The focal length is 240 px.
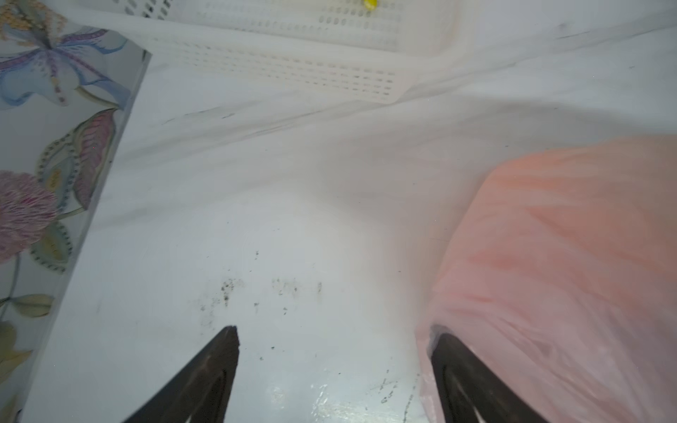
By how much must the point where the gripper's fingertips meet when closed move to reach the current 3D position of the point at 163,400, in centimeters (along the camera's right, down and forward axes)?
(-4.4, -0.4, -3.5)

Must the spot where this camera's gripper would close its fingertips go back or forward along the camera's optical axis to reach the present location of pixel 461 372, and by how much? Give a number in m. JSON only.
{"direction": "back", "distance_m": 0.021}

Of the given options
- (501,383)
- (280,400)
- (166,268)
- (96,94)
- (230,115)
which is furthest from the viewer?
(96,94)

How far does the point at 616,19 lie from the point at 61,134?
69.5cm

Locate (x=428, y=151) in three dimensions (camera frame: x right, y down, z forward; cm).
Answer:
(10.4, -5.8, 26.6)

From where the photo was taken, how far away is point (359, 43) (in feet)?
0.942

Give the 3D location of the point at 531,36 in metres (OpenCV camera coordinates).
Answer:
(0.237, -0.192, 0.286)

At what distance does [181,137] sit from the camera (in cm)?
28.1

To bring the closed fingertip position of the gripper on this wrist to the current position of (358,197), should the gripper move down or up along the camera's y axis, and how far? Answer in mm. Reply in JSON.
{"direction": "up", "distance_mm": 60}

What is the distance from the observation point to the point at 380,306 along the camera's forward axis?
23.9 cm

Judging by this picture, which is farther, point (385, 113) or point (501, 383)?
point (385, 113)

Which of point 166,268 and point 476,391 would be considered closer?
point 476,391

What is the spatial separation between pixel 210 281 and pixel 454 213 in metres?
0.268

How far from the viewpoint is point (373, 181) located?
0.262 m

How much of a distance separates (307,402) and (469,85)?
14.24 inches

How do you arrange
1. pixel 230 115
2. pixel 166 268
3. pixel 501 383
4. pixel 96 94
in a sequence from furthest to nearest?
pixel 96 94, pixel 230 115, pixel 166 268, pixel 501 383

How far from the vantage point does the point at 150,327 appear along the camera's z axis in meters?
0.246

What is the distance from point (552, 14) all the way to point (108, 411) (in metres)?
0.641

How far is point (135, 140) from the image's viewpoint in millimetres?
284

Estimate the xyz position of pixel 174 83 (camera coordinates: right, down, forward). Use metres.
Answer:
(-0.200, -0.142, 0.294)

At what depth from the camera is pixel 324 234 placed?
25.4cm

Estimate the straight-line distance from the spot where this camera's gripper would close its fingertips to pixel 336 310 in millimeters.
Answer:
153

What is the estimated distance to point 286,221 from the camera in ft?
0.848

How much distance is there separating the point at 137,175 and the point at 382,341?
321 millimetres

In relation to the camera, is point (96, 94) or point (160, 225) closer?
point (160, 225)

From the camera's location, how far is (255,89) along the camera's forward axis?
0.288 meters

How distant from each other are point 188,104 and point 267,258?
7.96 inches
